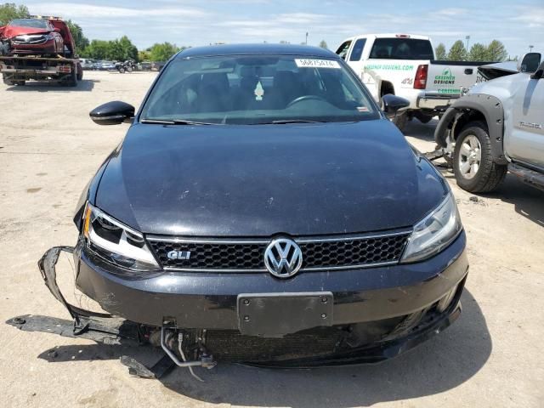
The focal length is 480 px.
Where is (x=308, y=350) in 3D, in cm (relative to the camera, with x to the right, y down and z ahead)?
(17, 69, 227)

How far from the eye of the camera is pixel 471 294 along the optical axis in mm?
3391

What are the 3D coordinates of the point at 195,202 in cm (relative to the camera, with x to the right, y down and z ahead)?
(-35, -1, 221)

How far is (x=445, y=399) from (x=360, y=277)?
2.79ft

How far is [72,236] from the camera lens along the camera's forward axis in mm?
4273

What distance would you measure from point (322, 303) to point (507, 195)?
4716 millimetres

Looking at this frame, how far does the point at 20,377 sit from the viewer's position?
98.3 inches

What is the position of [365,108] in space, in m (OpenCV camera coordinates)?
(0.67, -0.69, 3.48)

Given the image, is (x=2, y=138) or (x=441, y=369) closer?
(x=441, y=369)

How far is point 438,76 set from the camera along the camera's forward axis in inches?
348

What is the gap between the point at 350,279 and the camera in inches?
81.4

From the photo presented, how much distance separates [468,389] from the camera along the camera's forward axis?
8.01 ft

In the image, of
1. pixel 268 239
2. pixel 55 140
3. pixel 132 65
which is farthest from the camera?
pixel 132 65

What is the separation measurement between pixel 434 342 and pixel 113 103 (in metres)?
2.94

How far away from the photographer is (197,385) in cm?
246

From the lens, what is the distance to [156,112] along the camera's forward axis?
3383mm

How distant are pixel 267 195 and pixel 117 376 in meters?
1.25

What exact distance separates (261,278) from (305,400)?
2.44ft

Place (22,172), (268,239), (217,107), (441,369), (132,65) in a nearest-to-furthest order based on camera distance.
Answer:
(268,239), (441,369), (217,107), (22,172), (132,65)

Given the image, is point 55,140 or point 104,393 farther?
point 55,140

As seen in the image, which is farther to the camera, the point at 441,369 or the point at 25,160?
the point at 25,160

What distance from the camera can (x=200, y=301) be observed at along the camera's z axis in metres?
2.03

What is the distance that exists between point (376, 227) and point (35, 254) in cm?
299
